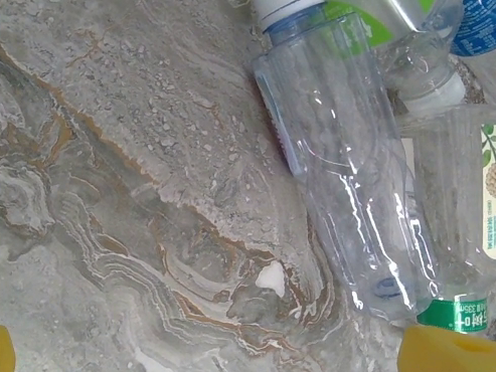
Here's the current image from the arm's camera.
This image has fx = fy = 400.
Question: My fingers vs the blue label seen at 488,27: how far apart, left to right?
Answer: right by 17.7 cm

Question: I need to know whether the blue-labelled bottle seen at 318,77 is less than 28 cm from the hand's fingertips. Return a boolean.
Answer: true

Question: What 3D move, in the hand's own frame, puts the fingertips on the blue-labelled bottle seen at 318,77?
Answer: right by 5.3 cm, up by 4.4 cm and forward by 12.1 cm

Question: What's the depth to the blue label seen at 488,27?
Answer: 24.4 cm

